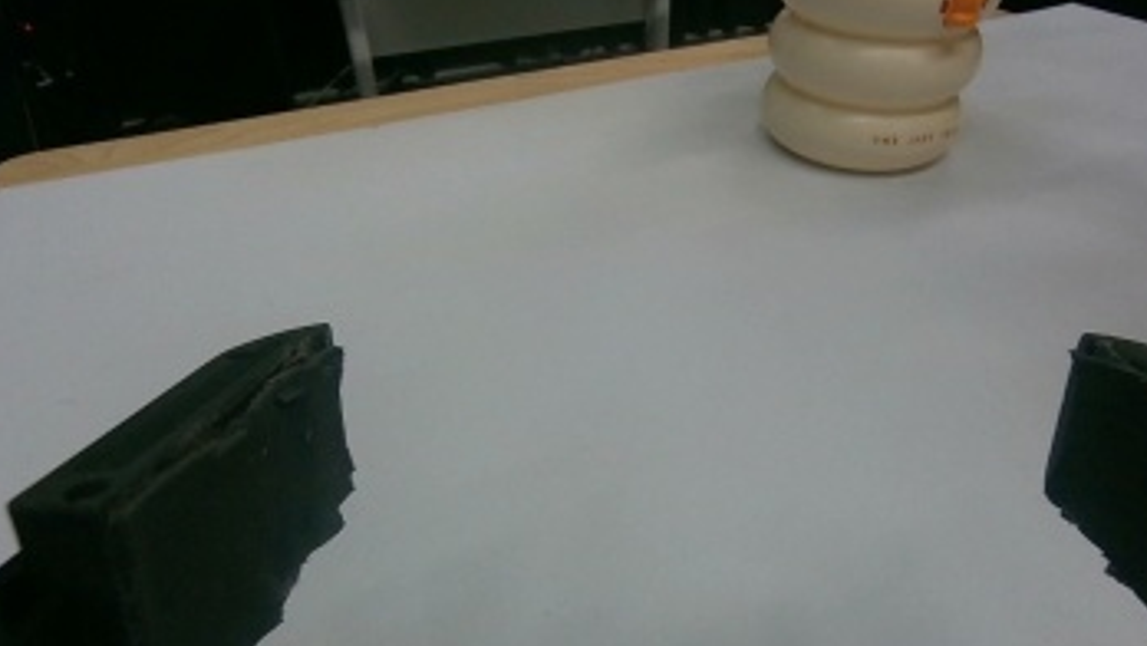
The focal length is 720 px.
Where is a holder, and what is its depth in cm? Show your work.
Pixel: (884, 51)
Edges: (768, 38), (981, 61)
Apparent size = sqrt((981 - 768)^2 + (61 - 38)^2) = 214 px
True size ≈ 9.9 cm
Depth = focal length * true size / apparent size = 720 * 9.9 / 214 = 33.3 cm
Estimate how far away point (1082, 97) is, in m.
0.443
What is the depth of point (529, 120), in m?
0.405
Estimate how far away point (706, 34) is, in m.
2.392
